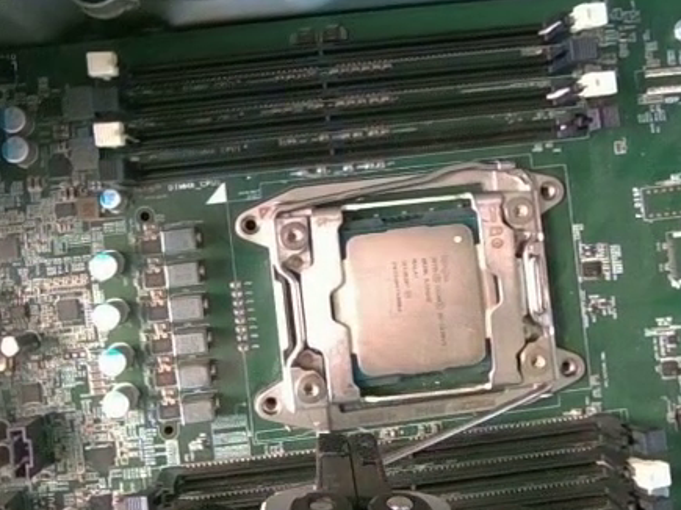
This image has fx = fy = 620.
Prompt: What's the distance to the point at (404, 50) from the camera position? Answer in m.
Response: 0.189 meters.

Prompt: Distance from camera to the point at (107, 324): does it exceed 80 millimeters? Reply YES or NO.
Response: YES.

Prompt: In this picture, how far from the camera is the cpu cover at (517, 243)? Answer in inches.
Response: 7.6 inches.

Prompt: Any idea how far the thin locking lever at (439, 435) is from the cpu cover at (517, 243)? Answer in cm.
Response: 6.4 centimeters.

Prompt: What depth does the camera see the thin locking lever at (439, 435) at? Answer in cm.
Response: 19.5 centimeters.

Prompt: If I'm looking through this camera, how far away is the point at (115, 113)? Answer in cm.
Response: 17.0 centimeters.

